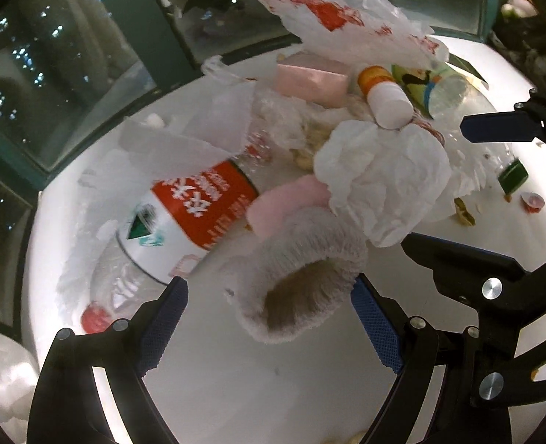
Where along the depth axis is the fuzzy sock at pixel (296, 283), counting from the camera?
10.9 cm
closer to camera: the spot at pixel (362, 335) or the spot at pixel (167, 98)?
the spot at pixel (362, 335)
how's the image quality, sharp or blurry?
It's a bit soft and hazy, but the main objects are still easy to make out.
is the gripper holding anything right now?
No, the jaws are open around a fuzzy greyish item but don't clearly have hold of it.
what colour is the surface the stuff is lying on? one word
White
